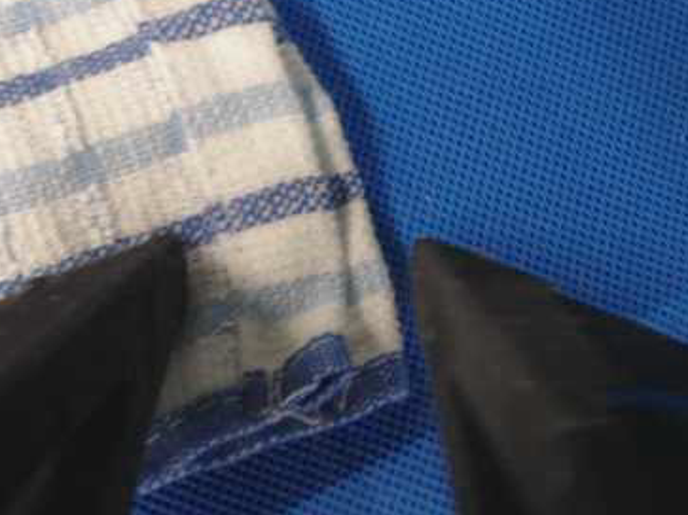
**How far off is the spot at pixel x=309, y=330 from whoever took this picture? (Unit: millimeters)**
146 mm

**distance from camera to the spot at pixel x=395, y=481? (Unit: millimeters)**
154 mm

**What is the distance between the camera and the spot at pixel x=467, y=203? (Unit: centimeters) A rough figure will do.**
16 cm

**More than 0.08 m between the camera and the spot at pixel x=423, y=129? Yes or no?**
yes

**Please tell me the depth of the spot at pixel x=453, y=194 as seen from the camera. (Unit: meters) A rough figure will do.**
0.16 m

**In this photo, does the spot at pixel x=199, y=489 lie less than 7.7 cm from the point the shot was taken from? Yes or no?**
no

